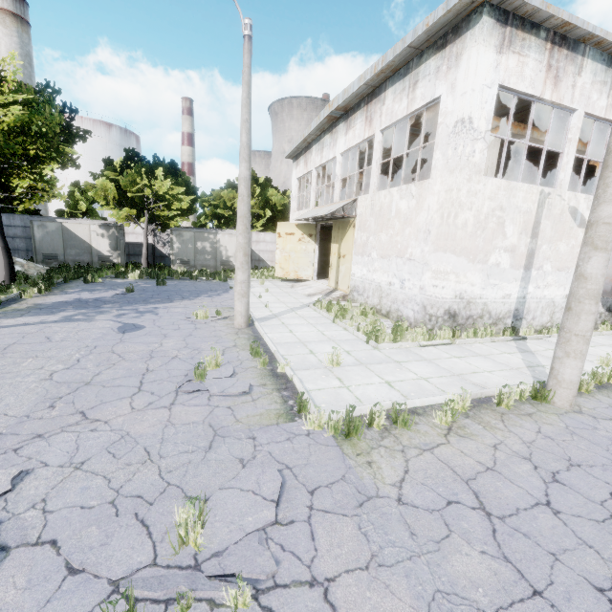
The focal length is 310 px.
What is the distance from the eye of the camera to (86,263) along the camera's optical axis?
75.6ft

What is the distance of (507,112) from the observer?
15422mm

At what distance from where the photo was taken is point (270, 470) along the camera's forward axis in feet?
12.5

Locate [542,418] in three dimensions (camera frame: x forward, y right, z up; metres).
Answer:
(5.71, 4.42, -2.10)

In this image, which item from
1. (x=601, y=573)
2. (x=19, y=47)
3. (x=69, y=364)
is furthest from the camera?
(x=19, y=47)

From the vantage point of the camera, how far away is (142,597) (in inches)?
98.6

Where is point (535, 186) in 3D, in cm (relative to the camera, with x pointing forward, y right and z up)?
(1062, 795, 413)

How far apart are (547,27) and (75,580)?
15943 millimetres

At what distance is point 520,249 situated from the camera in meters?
11.0

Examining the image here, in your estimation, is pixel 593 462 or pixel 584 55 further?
pixel 584 55

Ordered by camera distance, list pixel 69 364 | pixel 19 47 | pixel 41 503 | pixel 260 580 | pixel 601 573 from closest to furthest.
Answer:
pixel 260 580
pixel 601 573
pixel 41 503
pixel 69 364
pixel 19 47

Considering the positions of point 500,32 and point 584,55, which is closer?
point 500,32

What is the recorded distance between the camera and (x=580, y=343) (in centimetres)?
587

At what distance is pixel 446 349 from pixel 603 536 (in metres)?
6.28

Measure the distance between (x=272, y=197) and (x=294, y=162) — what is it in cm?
736

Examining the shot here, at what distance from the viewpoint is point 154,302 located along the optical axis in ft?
43.4

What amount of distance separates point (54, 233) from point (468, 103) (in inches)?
1036

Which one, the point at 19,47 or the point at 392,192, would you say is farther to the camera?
the point at 19,47

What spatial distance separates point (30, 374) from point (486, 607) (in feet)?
26.2

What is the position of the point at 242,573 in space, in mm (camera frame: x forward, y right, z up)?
(2682, -557, -2342)

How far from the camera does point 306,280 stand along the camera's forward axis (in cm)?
2275

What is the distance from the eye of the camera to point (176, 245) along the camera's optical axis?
24797 mm

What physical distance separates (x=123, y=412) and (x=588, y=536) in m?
6.35
